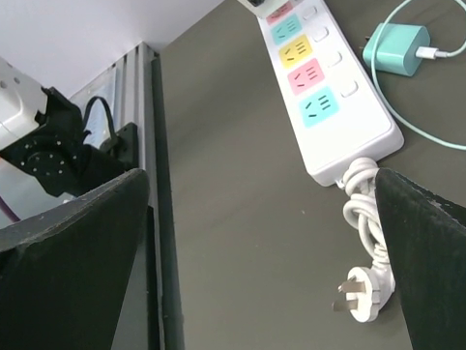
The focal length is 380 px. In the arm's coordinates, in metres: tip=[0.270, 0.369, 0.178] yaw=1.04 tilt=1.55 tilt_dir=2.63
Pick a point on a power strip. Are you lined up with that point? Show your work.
Power strip: pixel (341, 122)
Where the gripper would land if lowered vertically: (376, 273)
Offset right in the image ≈ -0.005 m
Offset up in the image ≈ 0.120 m
Image right, in the arm's axes = (cos(yaw), sin(yaw)) = (cos(1.04), sin(1.04)) = (0.506, 0.862)
Image up, in the arm's axes = (-sin(yaw), cos(yaw)) = (-0.862, 0.506)
Move = offset right * image right + offset up * image up = -0.005 * (0.506, 0.862) + 0.120 * (-0.862, 0.506) = (-0.106, 0.056) m
Target = tip + move = (0.270, 0.369) + (-0.106, 0.056) = (0.164, 0.425) m
Length of the move = sqrt((-0.106)^2 + 0.056^2) = 0.120 m
Lined up (within 0.02 m)? 0.120 >= 0.02, so no
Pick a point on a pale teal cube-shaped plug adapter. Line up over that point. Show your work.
Pale teal cube-shaped plug adapter: pixel (401, 40)
Where the gripper would land if lowered vertically: (376, 273)
Offset right in the image ≈ 0.060 m
Offset up in the image ≈ 0.185 m
Image right, in the arm's axes = (cos(yaw), sin(yaw)) = (cos(1.04), sin(1.04)) = (0.506, 0.862)
Image up, in the arm's axes = (-sin(yaw), cos(yaw)) = (-0.862, 0.506)
Move = offset right * image right + offset up * image up = 0.060 * (0.506, 0.862) + 0.185 * (-0.862, 0.506) = (-0.129, 0.145) m
Target = tip + move = (0.270, 0.369) + (-0.129, 0.145) = (0.141, 0.514) m
Length of the move = sqrt((-0.129)^2 + 0.145^2) = 0.194 m
Lined up before the move (within 0.02 m)? 0.194 >= 0.02, so no
